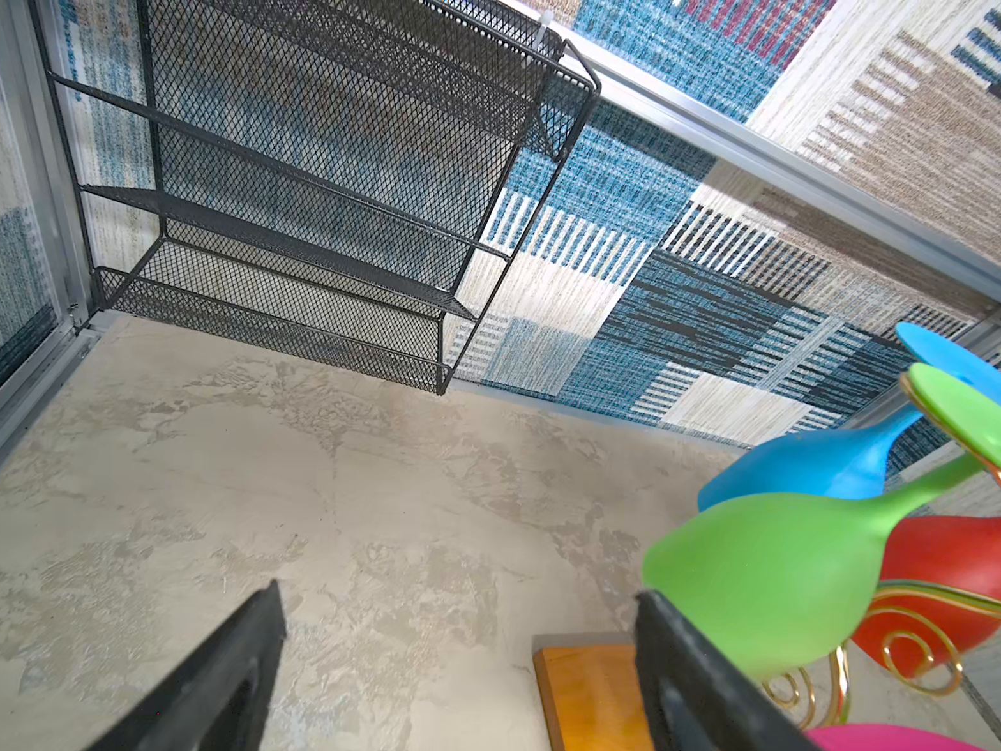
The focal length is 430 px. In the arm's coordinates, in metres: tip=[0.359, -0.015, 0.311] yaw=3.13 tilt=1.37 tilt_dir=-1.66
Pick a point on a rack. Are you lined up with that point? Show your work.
Rack: pixel (343, 123)
Going straight down, the gripper lands: below the picture
Gap right in the picture ≈ -0.104 m
Gap up in the picture ≈ 0.430 m
Picture right, in the arm's axes = (cos(yaw), sin(yaw)) = (cos(3.13), sin(3.13)) = (-1.000, 0.012)
Picture up, in the arm's axes = (-sin(yaw), cos(yaw)) = (-0.012, -1.000)
Move = gap right × picture right + gap up × picture up = -0.104 × (-1.000, 0.012) + 0.430 × (-0.012, -1.000) = (0.099, -0.431) m
New position = tip + move = (0.359, -0.015) + (0.099, -0.431) = (0.458, -0.446) m
Length of the move = √(0.099² + (-0.431)²) = 0.442 m
Lined up (within 0.02 m)? 0.442 ≥ 0.02, so no
